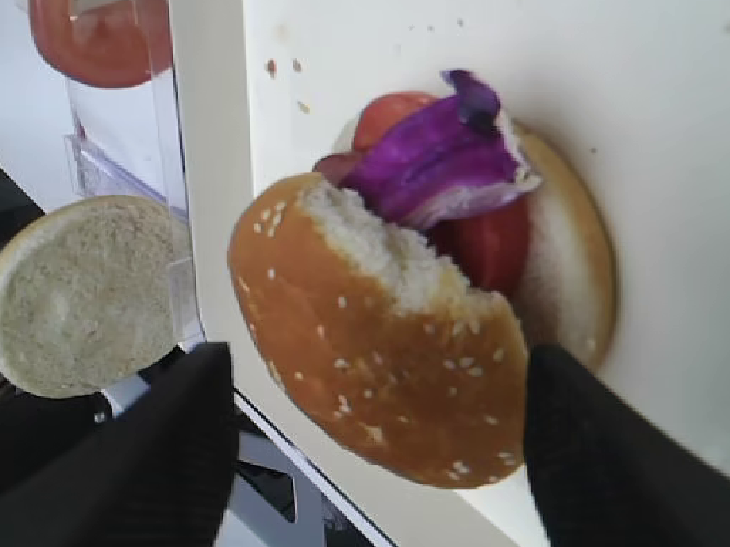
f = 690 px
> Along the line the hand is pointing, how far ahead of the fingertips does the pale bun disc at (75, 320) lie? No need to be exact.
16 centimetres
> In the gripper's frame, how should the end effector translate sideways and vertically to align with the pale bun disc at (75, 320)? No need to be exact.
left: 13 centimetres, then down: 8 centimetres
